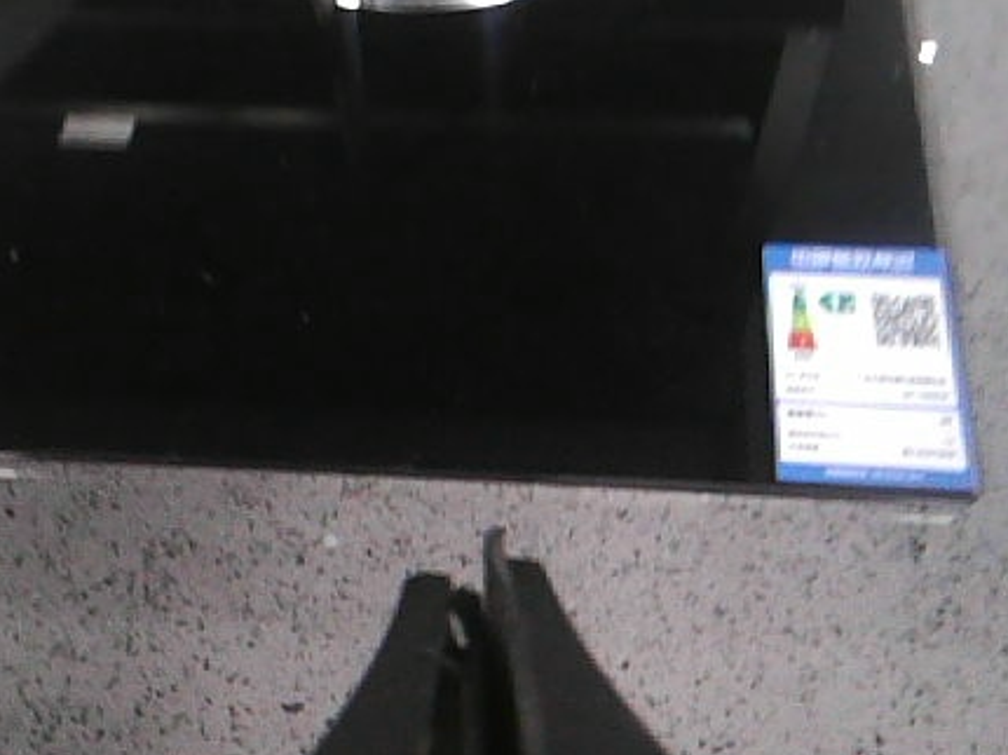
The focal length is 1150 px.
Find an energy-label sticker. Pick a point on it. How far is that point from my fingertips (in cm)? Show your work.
Where the fingertips would meet: pixel (486, 660), depth: about 11.7 cm
Energy-label sticker: pixel (866, 364), depth: about 29.2 cm
Ahead = object depth - fingertip depth = 29.2 - 11.7 = 17.5 cm
Right of the fingertips: about 10.0 cm
Down from the fingertips: about -2.7 cm
Distance = sqrt(ahead^2 + right^2 + down^2) = sqrt(17.5^2 + 10.0^2 + (-2.7)^2) = 20.3 cm
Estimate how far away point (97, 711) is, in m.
0.27
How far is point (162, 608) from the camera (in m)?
0.28
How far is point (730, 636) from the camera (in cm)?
26.9
